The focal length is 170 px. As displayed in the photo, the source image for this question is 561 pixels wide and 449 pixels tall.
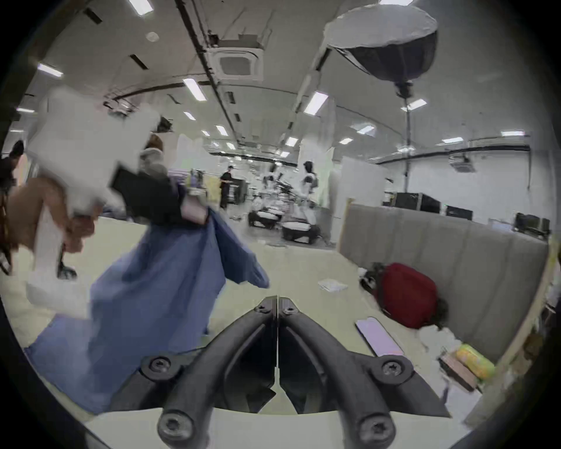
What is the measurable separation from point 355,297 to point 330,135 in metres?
6.251

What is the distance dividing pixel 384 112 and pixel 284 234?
5.989 m

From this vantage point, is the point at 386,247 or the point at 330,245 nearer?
the point at 386,247

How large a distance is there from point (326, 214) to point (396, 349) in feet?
10.878

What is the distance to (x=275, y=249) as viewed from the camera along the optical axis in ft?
3.137

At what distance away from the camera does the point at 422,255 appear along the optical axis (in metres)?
0.445

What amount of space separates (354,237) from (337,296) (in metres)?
0.486

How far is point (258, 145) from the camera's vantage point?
283.58 inches

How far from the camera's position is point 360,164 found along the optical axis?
2.800m

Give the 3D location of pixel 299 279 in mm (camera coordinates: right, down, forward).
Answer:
(71, 213, 620)

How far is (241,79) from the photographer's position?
4.167 m

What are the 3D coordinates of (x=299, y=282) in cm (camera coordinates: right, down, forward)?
(7.1, 21.6, 60.0)

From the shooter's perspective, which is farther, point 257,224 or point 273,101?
point 273,101

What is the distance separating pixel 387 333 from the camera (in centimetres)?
31.9

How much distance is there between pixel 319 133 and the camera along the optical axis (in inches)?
213.20

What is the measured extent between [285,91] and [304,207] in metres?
4.771

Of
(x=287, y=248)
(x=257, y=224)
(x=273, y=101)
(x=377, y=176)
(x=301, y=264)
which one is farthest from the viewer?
(x=273, y=101)

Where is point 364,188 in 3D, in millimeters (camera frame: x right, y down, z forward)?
(1599, -692, 2887)

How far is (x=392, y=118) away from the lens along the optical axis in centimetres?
465.9

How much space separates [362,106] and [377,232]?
6503mm

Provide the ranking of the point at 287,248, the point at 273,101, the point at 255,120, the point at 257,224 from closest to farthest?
the point at 287,248, the point at 257,224, the point at 273,101, the point at 255,120

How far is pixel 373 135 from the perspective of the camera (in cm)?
582.4

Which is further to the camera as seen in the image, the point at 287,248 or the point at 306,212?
the point at 306,212
